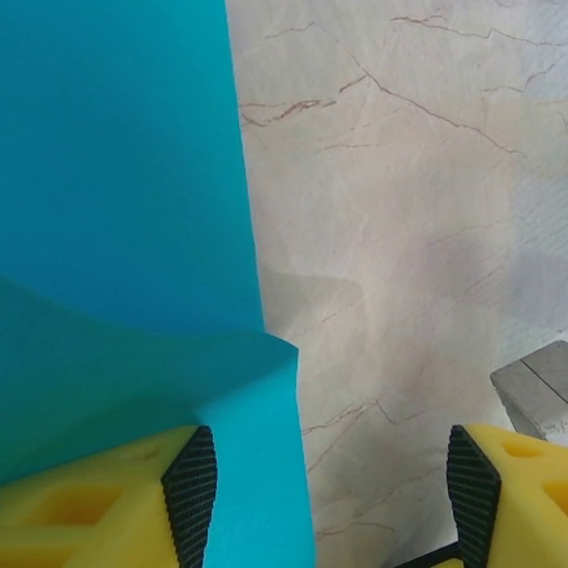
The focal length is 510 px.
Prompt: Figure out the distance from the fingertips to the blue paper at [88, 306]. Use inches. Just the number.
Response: 2

